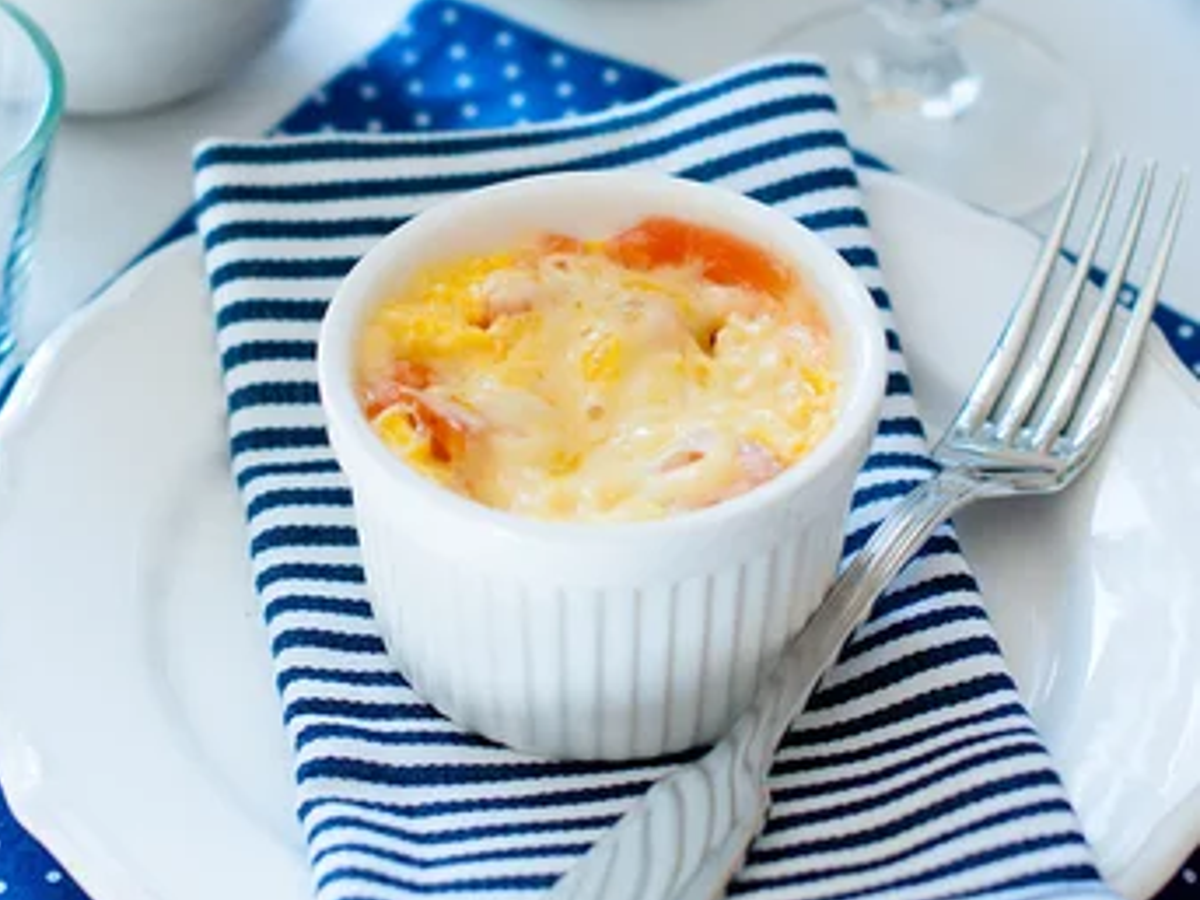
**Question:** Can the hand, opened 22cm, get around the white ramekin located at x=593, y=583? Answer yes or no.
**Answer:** Yes

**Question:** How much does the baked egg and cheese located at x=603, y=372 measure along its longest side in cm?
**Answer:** 8.0

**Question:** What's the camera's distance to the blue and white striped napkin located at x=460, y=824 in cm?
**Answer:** 65.6

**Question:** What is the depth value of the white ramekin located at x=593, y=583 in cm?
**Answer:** 64.7

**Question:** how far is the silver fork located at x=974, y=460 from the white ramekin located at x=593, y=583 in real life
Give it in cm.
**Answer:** 9.9

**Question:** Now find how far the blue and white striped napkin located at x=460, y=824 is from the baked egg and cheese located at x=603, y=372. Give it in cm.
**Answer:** 7.9

